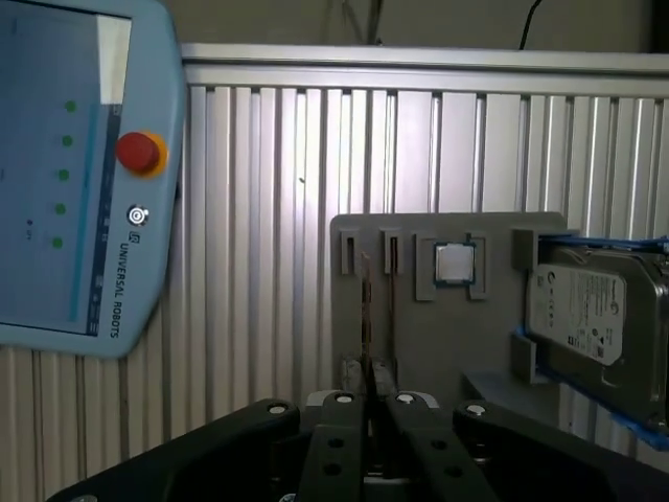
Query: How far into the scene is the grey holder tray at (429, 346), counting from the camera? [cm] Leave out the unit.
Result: 37
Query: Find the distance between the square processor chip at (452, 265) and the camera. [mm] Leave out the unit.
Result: 353
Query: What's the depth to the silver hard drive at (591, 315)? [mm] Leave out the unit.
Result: 276
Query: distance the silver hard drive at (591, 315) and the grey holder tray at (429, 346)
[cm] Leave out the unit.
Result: 13
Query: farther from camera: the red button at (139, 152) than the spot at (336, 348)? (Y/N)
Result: N
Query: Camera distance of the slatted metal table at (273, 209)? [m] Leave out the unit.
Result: 0.37
